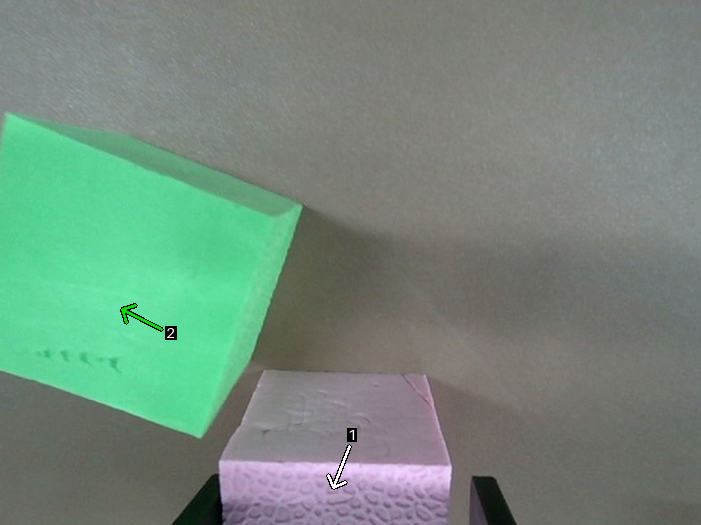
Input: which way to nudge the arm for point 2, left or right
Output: left
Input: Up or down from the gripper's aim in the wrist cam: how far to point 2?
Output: 69 mm up
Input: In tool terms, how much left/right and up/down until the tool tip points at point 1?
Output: 2 mm to the left and 24 mm up
